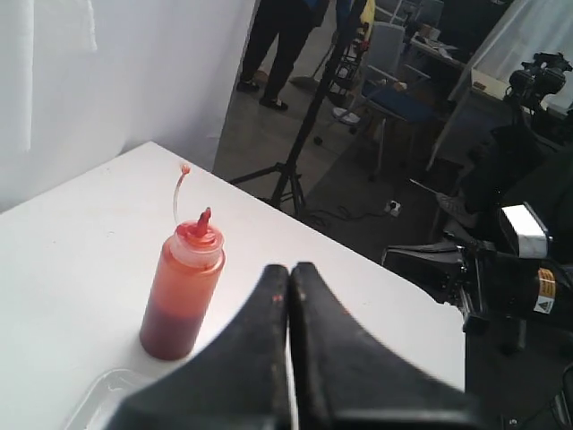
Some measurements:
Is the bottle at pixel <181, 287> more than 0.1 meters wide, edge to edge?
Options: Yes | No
No
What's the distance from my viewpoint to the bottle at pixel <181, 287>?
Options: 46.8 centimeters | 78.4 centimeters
46.8 centimeters
